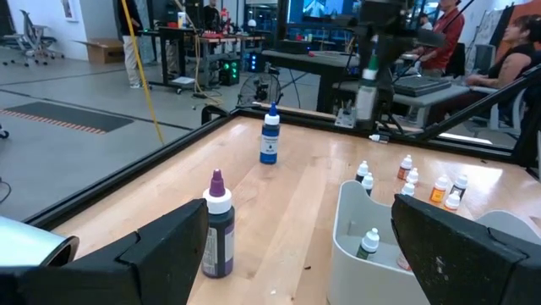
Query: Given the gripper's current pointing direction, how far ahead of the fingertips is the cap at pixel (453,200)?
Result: about 247 millimetres
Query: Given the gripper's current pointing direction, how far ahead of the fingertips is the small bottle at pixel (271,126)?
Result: about 380 millimetres
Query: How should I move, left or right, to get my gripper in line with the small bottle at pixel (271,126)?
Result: left
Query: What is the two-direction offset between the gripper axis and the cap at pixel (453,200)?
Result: right 247 millimetres / down 138 millimetres
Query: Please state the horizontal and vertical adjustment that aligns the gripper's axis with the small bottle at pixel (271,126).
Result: left 13 millimetres / down 64 millimetres
